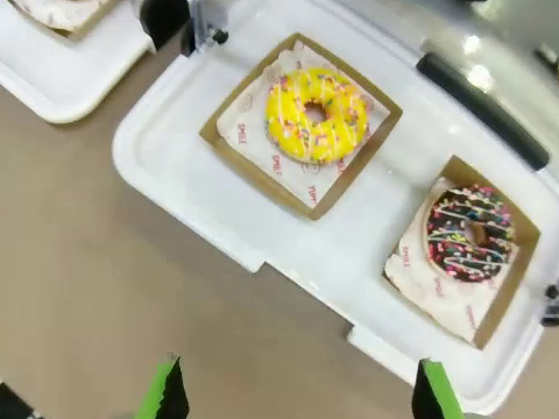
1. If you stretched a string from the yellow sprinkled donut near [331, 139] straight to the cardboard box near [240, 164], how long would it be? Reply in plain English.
The distance is about 8.5 cm.
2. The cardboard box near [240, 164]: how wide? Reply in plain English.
About 13.8 cm across.
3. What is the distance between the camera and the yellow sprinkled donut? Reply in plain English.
Looks like 36.4 cm.
